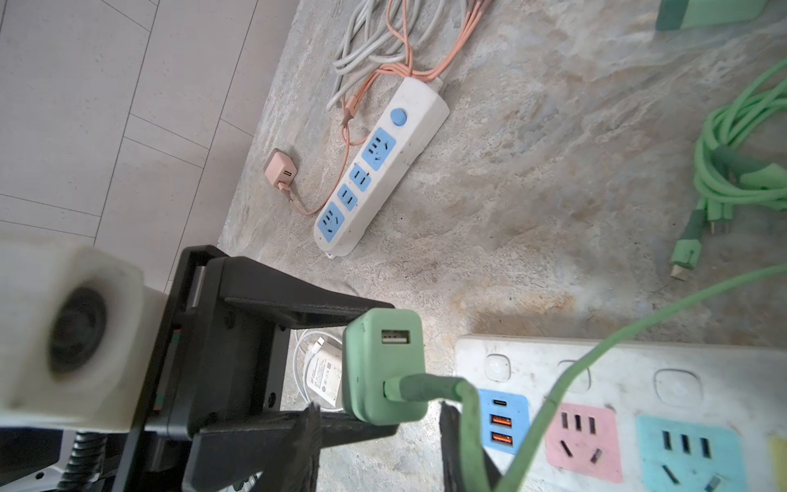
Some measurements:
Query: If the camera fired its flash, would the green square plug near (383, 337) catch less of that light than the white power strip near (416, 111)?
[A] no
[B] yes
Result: [A] no
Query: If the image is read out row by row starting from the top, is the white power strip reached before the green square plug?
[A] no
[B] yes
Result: [B] yes
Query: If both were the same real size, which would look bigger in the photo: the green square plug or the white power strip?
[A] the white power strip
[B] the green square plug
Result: [B] the green square plug
